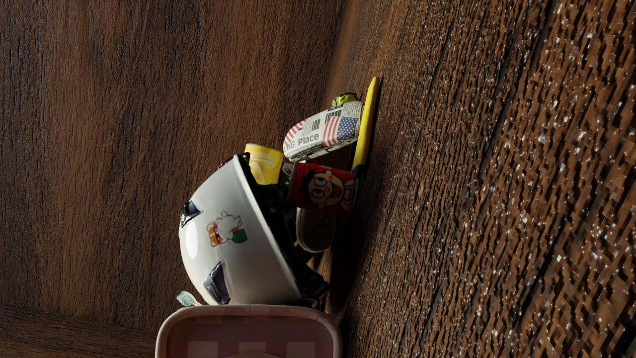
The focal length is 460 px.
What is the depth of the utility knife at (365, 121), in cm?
61.9
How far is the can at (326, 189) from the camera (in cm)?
64.7
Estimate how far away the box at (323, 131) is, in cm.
70.2
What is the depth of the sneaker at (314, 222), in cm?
79.5
